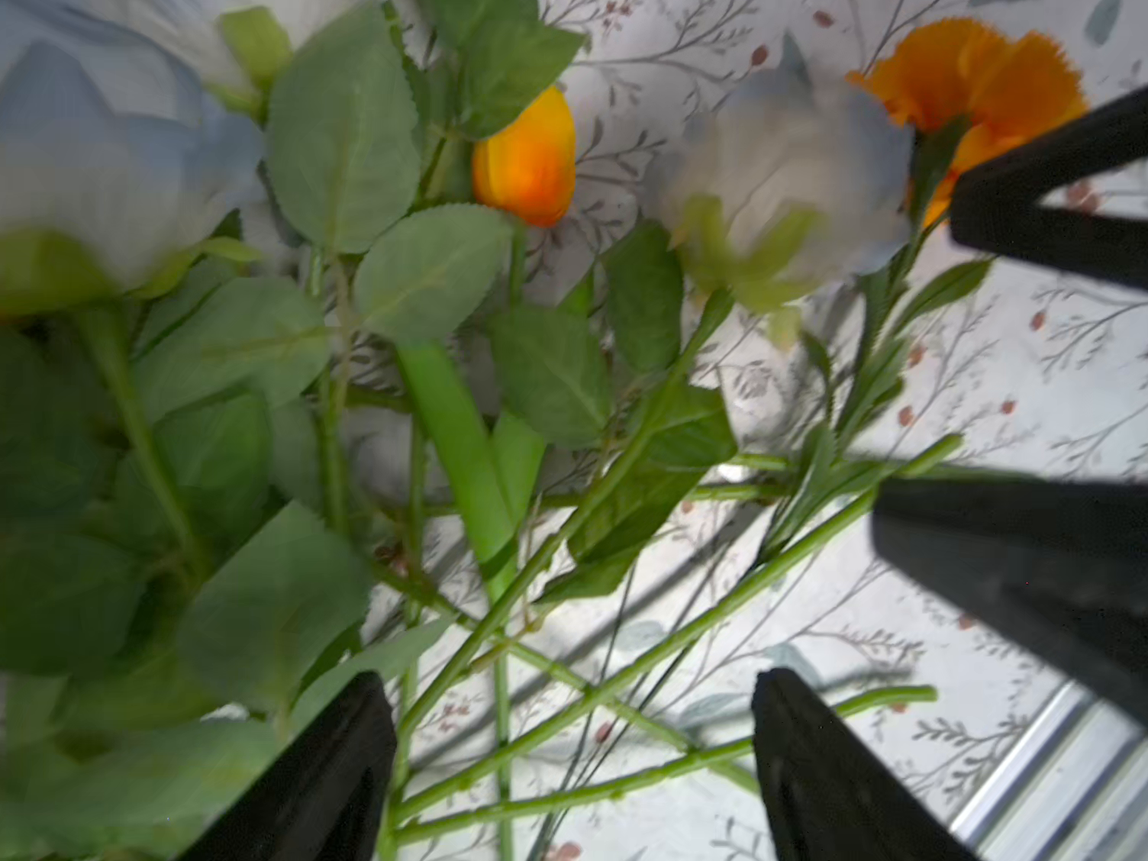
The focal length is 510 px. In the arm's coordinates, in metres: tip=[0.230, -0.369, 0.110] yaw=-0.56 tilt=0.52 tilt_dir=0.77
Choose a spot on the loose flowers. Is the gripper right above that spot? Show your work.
Loose flowers: at (471, 455)
Going straight down, the gripper lands at: (540, 589)
Error right in the image: about -0.021 m
Error up in the image: about 0.039 m
Image right, in the arm's axes = (cos(yaw), sin(yaw)) = (cos(-0.56), sin(-0.56)) = (0.847, -0.531)
Image up, in the arm's axes = (-sin(yaw), cos(yaw)) = (0.531, 0.847)
Move = error right * image right + error up * image up = -0.021 * (0.847, -0.531) + 0.039 * (0.531, 0.847) = (0.003, 0.044) m
Goal = tip + move = (0.230, -0.369) + (0.003, 0.044) = (0.233, -0.325) m
Length of the move = sqrt(0.003^2 + 0.044^2) = 0.044 m
Lined up (within 0.02 m)? 0.044 >= 0.02, so no
